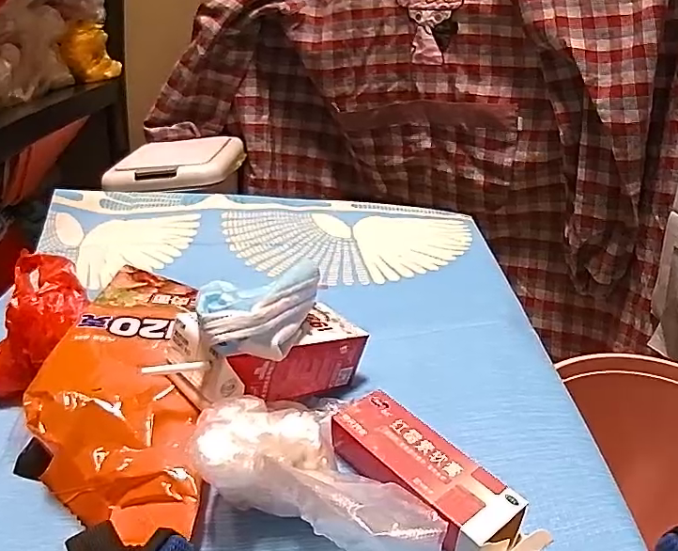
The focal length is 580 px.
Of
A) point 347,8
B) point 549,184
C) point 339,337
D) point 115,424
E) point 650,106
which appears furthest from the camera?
point 347,8

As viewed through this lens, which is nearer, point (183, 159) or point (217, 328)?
point (217, 328)

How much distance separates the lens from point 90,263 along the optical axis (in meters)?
0.550

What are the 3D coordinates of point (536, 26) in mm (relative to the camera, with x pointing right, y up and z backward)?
(237, 326, -662)

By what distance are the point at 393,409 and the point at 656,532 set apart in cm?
39.7

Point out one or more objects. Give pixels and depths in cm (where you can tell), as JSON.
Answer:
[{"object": "white lidded bin", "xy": [173, 165], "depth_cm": 80.8}, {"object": "red plastic bag", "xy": [37, 321], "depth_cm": 34.1}, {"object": "long red carton", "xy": [440, 485], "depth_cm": 24.5}, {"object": "red box", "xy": [300, 358]}, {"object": "orange snack bag", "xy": [112, 429], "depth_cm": 27.9}, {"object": "clear plastic bag", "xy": [295, 476]}]

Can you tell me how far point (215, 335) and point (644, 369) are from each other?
15.66 inches

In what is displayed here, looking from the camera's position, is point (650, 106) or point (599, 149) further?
point (599, 149)

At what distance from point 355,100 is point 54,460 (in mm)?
758

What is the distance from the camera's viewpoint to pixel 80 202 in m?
0.615

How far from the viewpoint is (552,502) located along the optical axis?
262 millimetres

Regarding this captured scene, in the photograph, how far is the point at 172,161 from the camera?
828 mm

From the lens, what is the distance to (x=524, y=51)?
73.4 centimetres

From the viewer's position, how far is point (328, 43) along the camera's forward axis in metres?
0.871

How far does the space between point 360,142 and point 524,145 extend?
272 millimetres

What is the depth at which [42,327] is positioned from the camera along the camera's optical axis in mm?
340

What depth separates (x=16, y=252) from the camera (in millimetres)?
710

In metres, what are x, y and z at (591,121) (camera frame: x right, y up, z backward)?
(0.303, 0.201, -0.655)
